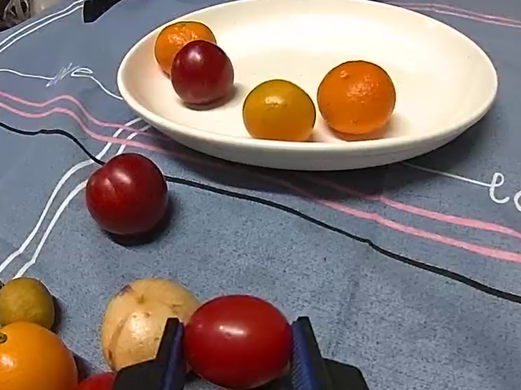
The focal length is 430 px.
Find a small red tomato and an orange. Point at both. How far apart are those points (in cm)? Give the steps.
Small red tomato: pixel (237, 338), depth ≈ 10.9 cm
Orange: pixel (28, 372), depth ≈ 12.0 cm
Gap in the image plane ≈ 7.0 cm
Depth gap = 12.0 - 10.9 = 1.1 cm
Straight-line distance = √(gap in the image plane² + depth gap²) = √(7.0² + 1.1²) = 7.1 cm
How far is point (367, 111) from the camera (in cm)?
21.2
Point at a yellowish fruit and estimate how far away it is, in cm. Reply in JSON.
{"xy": [24, 297], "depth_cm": 15.5}
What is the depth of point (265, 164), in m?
0.200
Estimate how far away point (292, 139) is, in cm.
20.8
